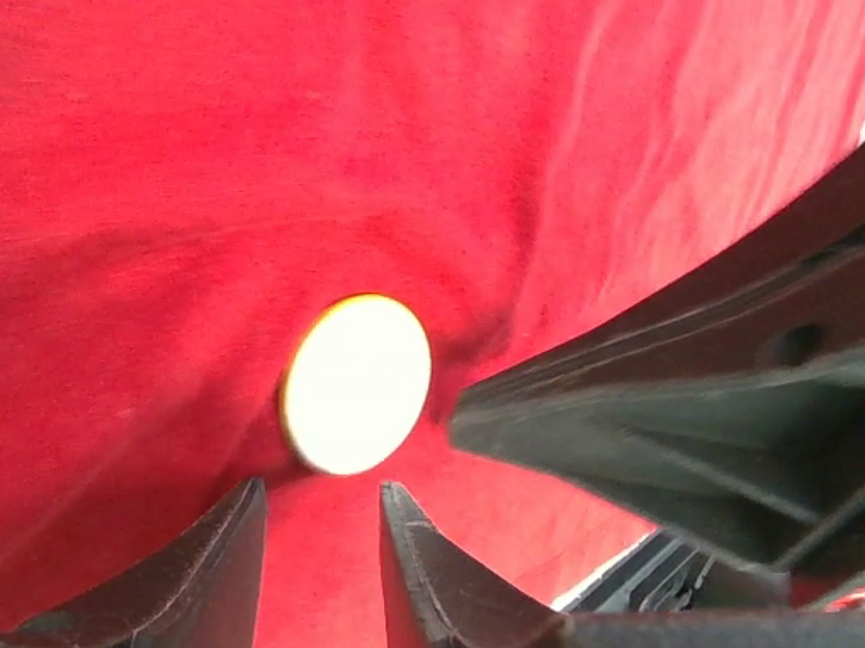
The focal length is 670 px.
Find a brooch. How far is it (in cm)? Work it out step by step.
Location: (356, 385)
Opposite edges: (315, 470), (398, 302)
Span in the image = sqrt((398 - 315)**2 + (470 - 302)**2) = 187 px
Real span ~ 4.4 cm
Distance from the camera = focal length * real span / span in the image = 670 * 4.4 / 187 = 15.8 cm
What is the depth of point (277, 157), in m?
0.123
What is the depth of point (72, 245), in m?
0.104
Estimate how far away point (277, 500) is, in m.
0.159
